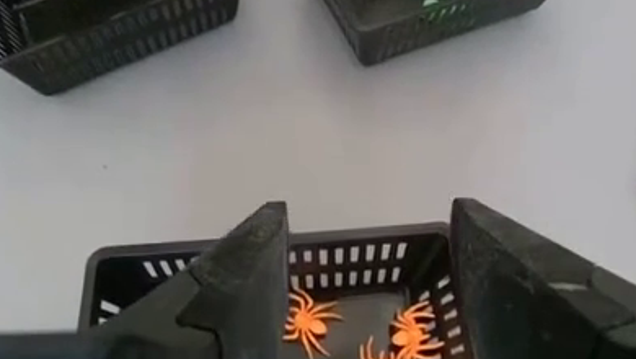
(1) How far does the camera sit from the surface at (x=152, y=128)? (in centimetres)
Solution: 30.7cm
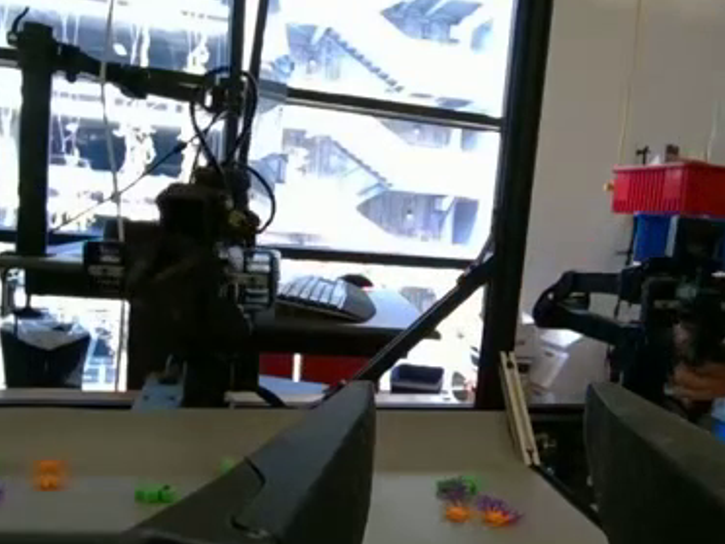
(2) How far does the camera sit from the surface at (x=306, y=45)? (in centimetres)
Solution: 323.8cm
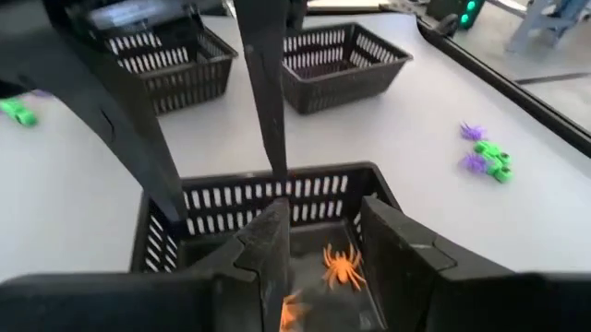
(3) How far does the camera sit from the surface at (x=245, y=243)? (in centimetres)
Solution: 7.0cm
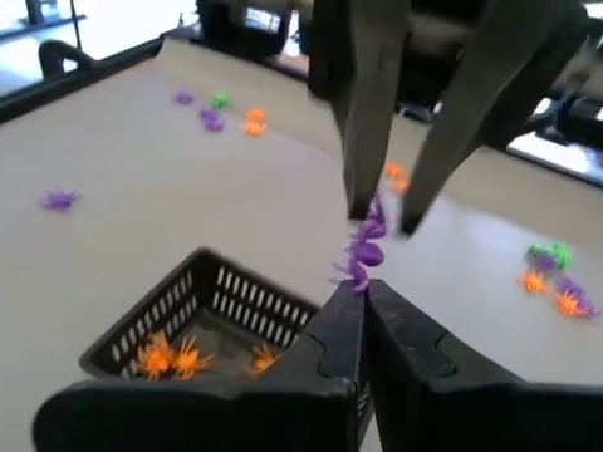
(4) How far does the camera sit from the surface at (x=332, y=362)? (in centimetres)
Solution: 6.3cm
